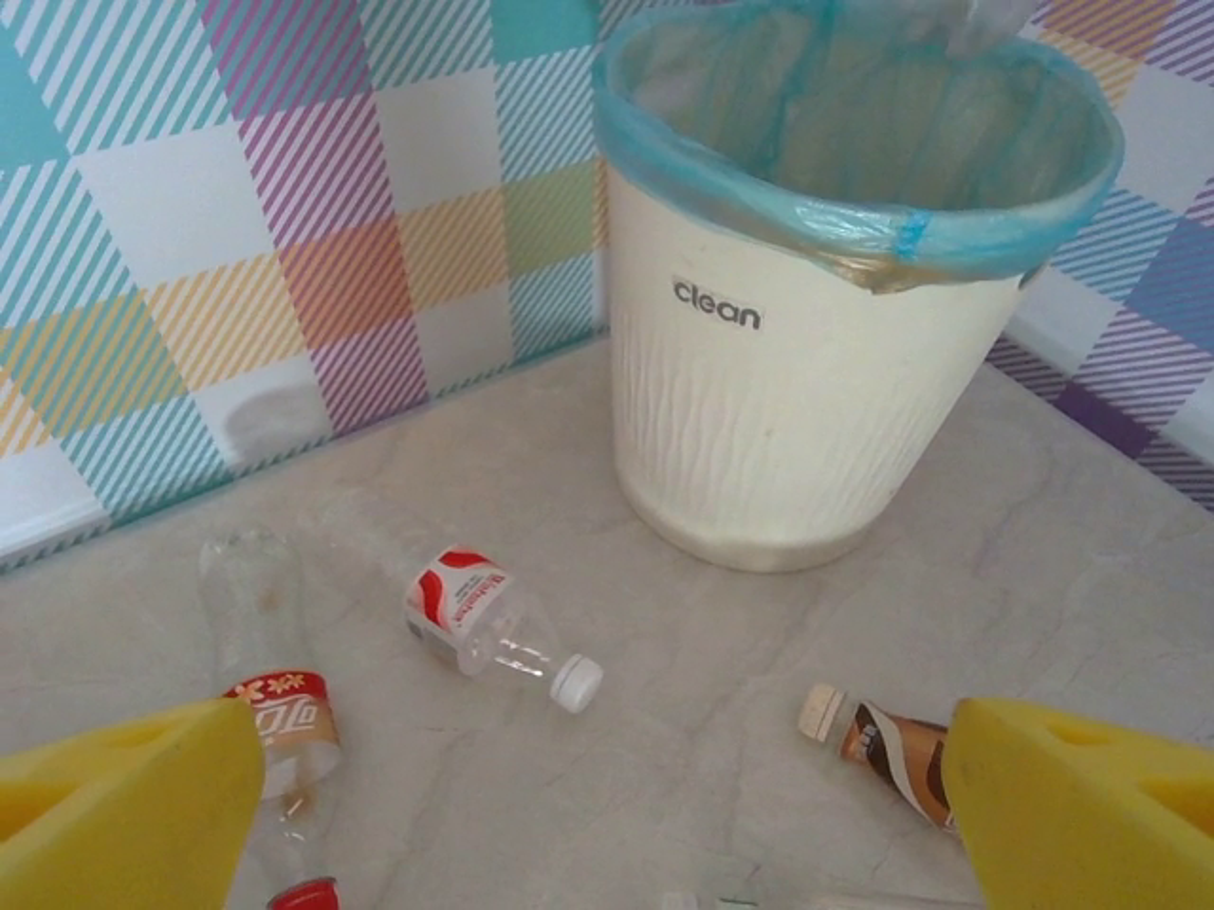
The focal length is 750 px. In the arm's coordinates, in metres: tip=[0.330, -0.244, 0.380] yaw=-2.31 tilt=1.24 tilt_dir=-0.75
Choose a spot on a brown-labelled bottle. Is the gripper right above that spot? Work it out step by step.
Brown-labelled bottle: pixel (898, 746)
Spot straight below the gripper: below the image
Gap right in the image: about 0.183 m
Gap up in the image: about 0.137 m
Image right, in the arm's axes = (cos(yaw), sin(yaw)) = (cos(-2.31), sin(-2.31)) = (-0.674, -0.739)
Image up, in the arm's axes = (-sin(yaw), cos(yaw)) = (0.739, -0.674)
Move = gap right * image right + gap up * image up = 0.183 * (-0.674, -0.739) + 0.137 * (0.739, -0.674) = (-0.022, -0.228) m
Target = tip + move = (0.330, -0.244) + (-0.022, -0.228) = (0.308, -0.472) m
Distance to move = sqrt((-0.022)^2 + (-0.228)^2) = 0.229 m
Lined up (within 0.02 m)? 0.229 >= 0.02, so no
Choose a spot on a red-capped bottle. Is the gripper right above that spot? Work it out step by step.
Red-capped bottle: pixel (279, 711)
Spot straight below the gripper: below the image
Gap right in the image: about -0.156 m
Gap up in the image: about 0.142 m
Image right, in the arm's axes = (cos(yaw), sin(yaw)) = (cos(-2.31), sin(-2.31)) = (-0.674, -0.739)
Image up, in the arm's axes = (-sin(yaw), cos(yaw)) = (0.739, -0.674)
Move = gap right * image right + gap up * image up = -0.156 * (-0.674, -0.739) + 0.142 * (0.739, -0.674) = (0.210, 0.020) m
Target = tip + move = (0.330, -0.244) + (0.210, 0.020) = (0.540, -0.224) m
Distance to move = sqrt(0.210^2 + 0.020^2) = 0.211 m
Lined up (within 0.02 m)? 0.211 >= 0.02, so no
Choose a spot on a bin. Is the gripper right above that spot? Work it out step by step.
Bin: pixel (837, 399)
Spot straight below the gripper: below the image
Gap right in the image: about 0.129 m
Gap up in the image: about 0.246 m
Image right, in the arm's axes = (cos(yaw), sin(yaw)) = (cos(-2.31), sin(-2.31)) = (-0.674, -0.739)
Image up, in the arm's axes = (-sin(yaw), cos(yaw)) = (0.739, -0.674)
Move = gap right * image right + gap up * image up = 0.129 * (-0.674, -0.739) + 0.246 * (0.739, -0.674) = (0.095, -0.261) m
Target = tip + move = (0.330, -0.244) + (0.095, -0.261) = (0.425, -0.505) m
Distance to move = sqrt(0.095^2 + (-0.261)^2) = 0.278 m
Lined up (within 0.02 m)? 0.278 >= 0.02, so no
